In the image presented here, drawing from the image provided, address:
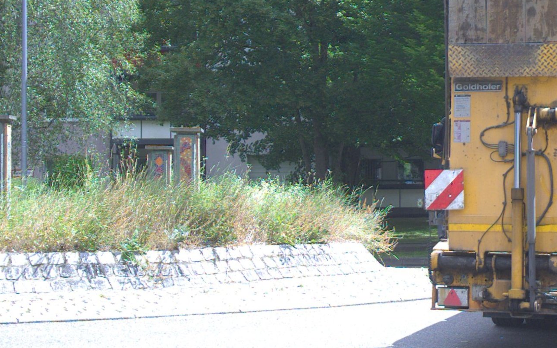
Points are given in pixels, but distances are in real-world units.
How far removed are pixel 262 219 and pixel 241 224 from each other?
61 cm

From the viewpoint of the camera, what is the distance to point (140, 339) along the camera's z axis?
37.6ft

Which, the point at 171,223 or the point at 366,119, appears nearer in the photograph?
the point at 171,223

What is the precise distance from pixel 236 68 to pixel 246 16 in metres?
2.35

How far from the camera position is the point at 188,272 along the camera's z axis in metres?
15.4

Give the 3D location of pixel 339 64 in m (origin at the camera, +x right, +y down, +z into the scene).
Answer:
(1.52, -2.69, 36.71)

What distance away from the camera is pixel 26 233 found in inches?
591

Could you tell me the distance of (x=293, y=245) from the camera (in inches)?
661

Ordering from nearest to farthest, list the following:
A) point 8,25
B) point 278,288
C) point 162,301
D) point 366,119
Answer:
1. point 162,301
2. point 278,288
3. point 366,119
4. point 8,25

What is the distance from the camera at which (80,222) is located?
1516 cm

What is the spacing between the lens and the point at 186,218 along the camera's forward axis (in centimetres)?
1584

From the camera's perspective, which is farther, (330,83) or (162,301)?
(330,83)

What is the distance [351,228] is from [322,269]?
109 cm

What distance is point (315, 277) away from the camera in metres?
16.5

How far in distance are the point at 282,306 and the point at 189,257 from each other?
216cm

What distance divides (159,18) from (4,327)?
28613 millimetres

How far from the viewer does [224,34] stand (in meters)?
37.5

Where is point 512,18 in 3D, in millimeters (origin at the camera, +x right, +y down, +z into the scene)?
(1597, -1057, 10129)

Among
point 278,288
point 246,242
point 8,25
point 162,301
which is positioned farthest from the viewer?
point 8,25

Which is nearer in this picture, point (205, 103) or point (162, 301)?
point (162, 301)

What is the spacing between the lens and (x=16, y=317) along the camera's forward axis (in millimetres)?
12551

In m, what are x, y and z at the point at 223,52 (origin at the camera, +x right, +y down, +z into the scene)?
(-1.32, -2.90, 35.71)

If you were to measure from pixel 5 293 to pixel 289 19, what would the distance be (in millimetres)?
21238
